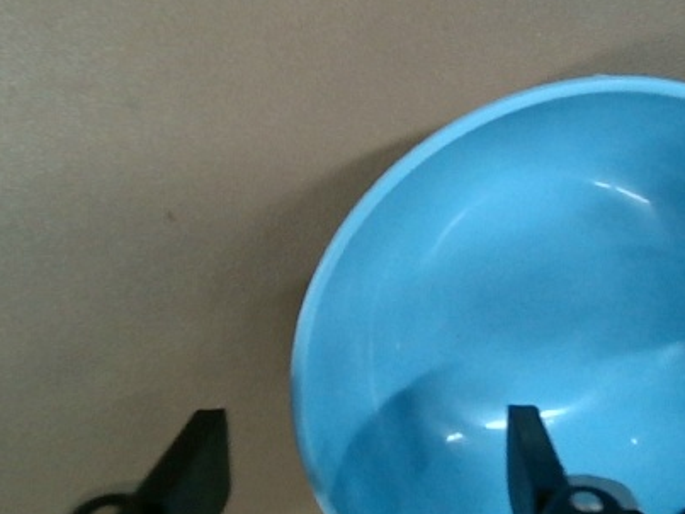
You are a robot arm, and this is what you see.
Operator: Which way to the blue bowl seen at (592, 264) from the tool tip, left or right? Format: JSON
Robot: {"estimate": "right"}
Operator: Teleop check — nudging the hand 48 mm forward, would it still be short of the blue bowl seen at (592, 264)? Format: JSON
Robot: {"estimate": false}
